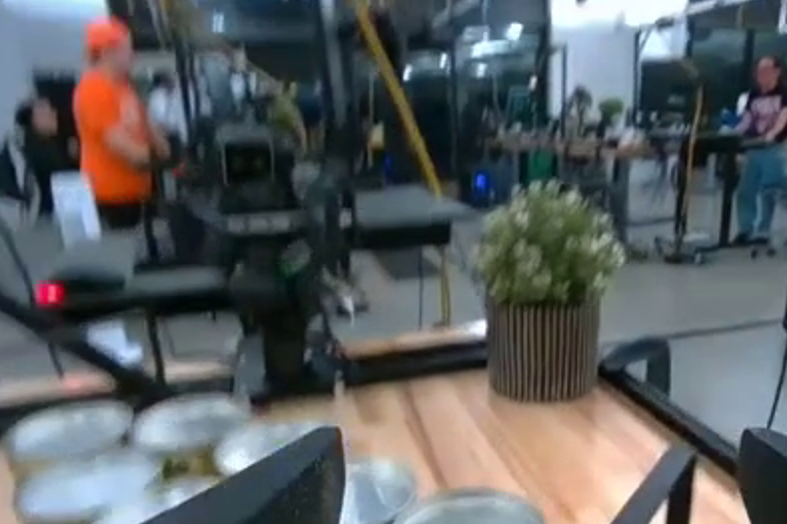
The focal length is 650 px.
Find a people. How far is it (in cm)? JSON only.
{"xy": [768, 123], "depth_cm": 423.4}
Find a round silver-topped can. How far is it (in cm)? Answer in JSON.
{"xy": [62, 435], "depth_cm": 37.6}
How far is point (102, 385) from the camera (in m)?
0.75
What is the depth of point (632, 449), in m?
0.64
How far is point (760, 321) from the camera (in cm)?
340.7
